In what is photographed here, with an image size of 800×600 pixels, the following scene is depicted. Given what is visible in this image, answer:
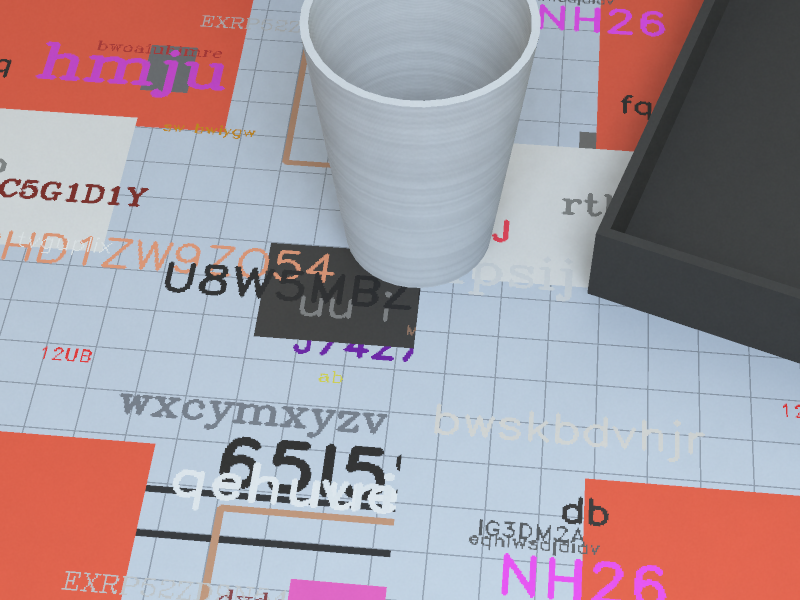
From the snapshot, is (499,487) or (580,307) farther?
(580,307)

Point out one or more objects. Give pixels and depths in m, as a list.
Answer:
- cup (413, 150): 0.561 m

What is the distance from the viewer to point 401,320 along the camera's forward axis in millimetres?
630

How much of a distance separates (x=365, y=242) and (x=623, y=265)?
3.89 inches

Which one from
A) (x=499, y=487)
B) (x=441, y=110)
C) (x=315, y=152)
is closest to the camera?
(x=441, y=110)

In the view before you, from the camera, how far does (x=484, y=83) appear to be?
2.036 ft

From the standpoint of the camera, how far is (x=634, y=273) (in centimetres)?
61.6

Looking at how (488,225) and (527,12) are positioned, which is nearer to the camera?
(527,12)

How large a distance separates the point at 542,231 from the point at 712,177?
2.98 inches

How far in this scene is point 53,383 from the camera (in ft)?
2.011

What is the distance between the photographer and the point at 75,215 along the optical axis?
0.663m

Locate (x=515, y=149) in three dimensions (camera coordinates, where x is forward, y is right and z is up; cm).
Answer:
(68.3, 4.9, 6.3)

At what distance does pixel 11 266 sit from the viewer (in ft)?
2.122

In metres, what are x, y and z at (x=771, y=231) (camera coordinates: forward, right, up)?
(0.652, 0.149, 0.027)

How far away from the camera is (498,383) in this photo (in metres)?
0.612

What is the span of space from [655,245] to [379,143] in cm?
11.5

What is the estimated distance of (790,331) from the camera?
1.984 ft

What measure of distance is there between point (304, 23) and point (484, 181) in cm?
8.7
